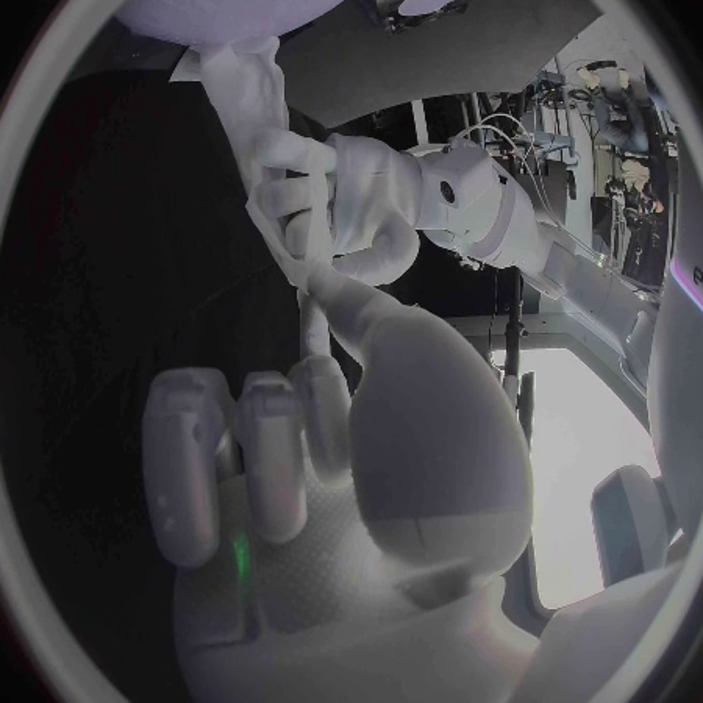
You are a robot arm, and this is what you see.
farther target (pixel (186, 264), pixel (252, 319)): pixel (252, 319)
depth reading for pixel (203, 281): 48.7 cm
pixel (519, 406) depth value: 45.0 cm
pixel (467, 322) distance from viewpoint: 247.0 cm
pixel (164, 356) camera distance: 39.3 cm
